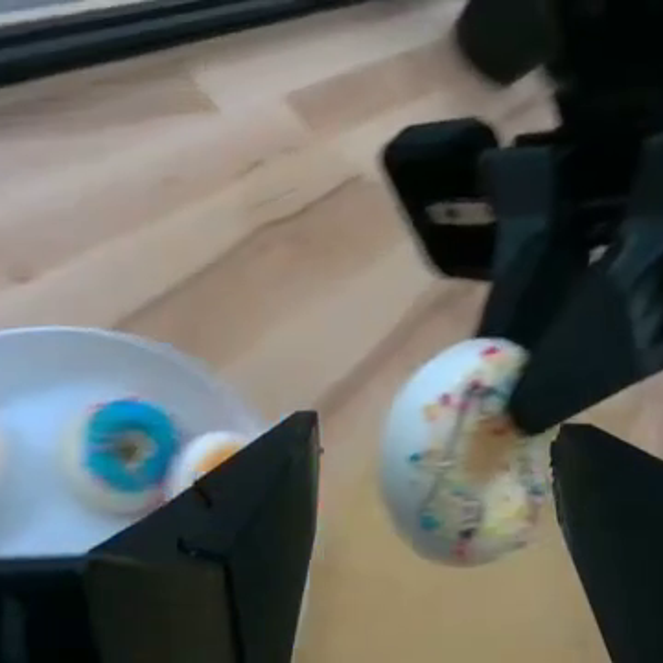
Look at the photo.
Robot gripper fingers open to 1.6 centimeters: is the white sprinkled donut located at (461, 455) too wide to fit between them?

Yes.

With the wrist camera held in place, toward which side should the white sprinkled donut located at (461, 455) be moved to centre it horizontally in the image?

Left.

